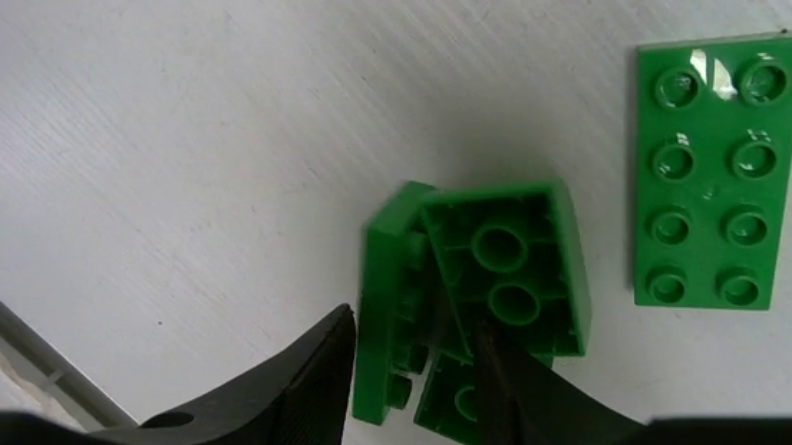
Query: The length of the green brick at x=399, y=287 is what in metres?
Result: 0.061
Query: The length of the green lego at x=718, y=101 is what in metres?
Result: 0.063
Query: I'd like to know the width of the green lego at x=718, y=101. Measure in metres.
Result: 0.031
